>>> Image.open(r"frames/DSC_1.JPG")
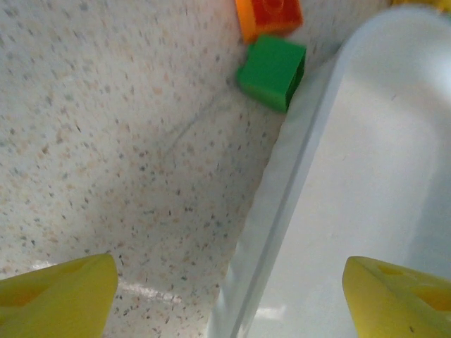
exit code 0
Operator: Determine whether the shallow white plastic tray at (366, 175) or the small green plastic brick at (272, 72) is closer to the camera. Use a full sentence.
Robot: Of the shallow white plastic tray at (366, 175) and the small green plastic brick at (272, 72), the one in front from the camera's view is the small green plastic brick.
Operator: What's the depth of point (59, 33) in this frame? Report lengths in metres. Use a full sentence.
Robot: The image puts point (59, 33) at a depth of 0.148 meters.
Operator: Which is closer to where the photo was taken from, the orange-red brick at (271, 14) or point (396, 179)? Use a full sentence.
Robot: In the comparison between the orange-red brick at (271, 14) and point (396, 179), the closer to the camera is the orange-red brick at (271, 14).
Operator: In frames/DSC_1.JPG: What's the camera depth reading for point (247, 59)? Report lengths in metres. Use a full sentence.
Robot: In camera coordinates, point (247, 59) has a depth of 0.164 meters.
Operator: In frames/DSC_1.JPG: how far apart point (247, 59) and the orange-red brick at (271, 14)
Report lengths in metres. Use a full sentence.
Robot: The 3D distance between point (247, 59) and the orange-red brick at (271, 14) comes to 0.033 meters.
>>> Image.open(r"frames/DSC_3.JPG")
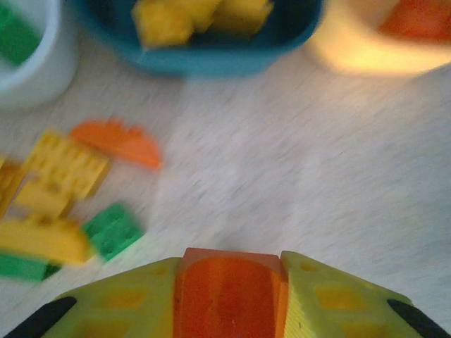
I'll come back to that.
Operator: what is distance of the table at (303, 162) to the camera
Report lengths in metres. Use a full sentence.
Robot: The distance from the camera to the table at (303, 162) is 0.239 meters.
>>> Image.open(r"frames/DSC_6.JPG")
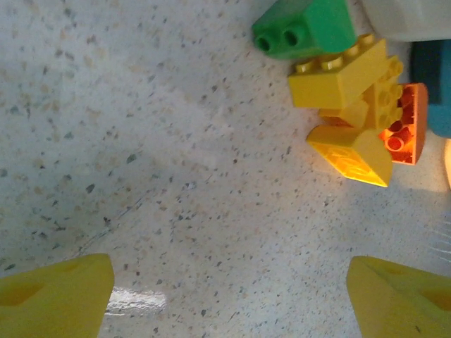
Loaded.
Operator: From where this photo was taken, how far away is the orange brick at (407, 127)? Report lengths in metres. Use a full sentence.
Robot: From the lens, the orange brick at (407, 127) is about 0.204 meters away.
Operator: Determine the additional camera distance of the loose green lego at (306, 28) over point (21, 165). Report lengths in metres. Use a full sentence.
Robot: Compared with point (21, 165), the loose green lego at (306, 28) is farther from the lens by 0.024 meters.
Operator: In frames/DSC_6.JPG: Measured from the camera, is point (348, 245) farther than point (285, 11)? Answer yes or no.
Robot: Yes
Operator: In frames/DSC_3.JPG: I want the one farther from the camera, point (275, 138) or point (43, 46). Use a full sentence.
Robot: Of point (275, 138) and point (43, 46), the one with the larger depth is point (275, 138).
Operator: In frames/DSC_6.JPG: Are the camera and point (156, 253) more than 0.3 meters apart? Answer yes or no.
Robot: No
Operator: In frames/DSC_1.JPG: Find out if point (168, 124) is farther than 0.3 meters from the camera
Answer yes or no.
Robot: No
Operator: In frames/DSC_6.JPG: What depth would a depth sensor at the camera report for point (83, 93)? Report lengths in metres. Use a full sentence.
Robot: In camera coordinates, point (83, 93) has a depth of 0.095 meters.
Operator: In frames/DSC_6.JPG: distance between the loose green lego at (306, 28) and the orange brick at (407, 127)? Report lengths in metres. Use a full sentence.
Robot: The Euclidean distance from the loose green lego at (306, 28) to the orange brick at (407, 127) measures 0.140 meters.
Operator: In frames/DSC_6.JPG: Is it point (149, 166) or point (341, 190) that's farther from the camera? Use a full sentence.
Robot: Of point (149, 166) and point (341, 190), the camera is farther from point (341, 190).
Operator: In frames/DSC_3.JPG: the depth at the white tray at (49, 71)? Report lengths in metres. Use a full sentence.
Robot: The camera sees the white tray at (49, 71) at a depth of 0.169 meters.
